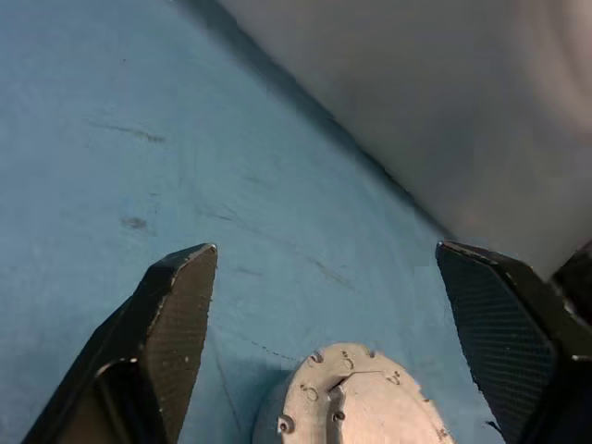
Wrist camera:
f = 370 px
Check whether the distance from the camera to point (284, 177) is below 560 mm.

yes

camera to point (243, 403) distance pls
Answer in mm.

I'd say 169 mm.

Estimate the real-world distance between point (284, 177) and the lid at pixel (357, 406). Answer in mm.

roughly 232 mm

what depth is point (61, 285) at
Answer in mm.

130 mm or so.

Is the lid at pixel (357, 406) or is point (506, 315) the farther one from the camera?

I think the lid at pixel (357, 406).

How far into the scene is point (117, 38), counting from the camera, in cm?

Roughly 25.1 cm from the viewpoint.

